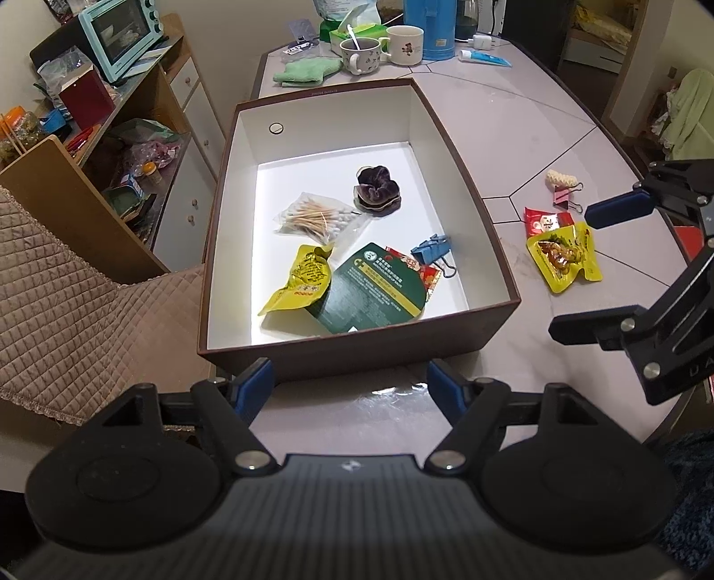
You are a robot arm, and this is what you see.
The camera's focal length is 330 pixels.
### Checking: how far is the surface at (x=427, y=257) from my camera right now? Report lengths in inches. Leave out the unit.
14.4

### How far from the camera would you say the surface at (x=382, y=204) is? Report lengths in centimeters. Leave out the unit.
40.1

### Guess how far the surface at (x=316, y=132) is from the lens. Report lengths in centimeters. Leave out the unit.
44.7

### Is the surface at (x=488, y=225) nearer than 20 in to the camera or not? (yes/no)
yes

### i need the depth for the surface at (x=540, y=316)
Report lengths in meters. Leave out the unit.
0.336

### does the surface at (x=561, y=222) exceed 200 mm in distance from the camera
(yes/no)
yes

